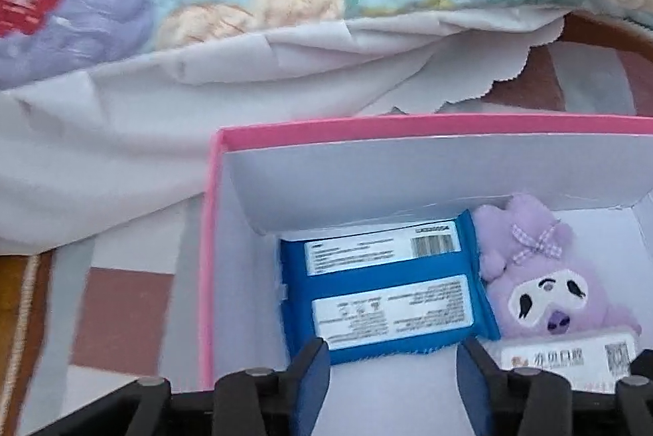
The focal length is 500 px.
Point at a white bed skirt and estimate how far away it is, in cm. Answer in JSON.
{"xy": [117, 143], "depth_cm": 25.6}
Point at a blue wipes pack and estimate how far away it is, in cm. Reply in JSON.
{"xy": [384, 300], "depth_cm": 28.2}
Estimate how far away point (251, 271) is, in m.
0.273
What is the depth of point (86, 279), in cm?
28.9
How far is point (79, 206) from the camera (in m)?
0.271
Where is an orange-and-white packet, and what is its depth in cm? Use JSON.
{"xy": [567, 359], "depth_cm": 23.6}
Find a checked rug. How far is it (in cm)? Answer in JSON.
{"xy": [117, 303], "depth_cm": 28.5}
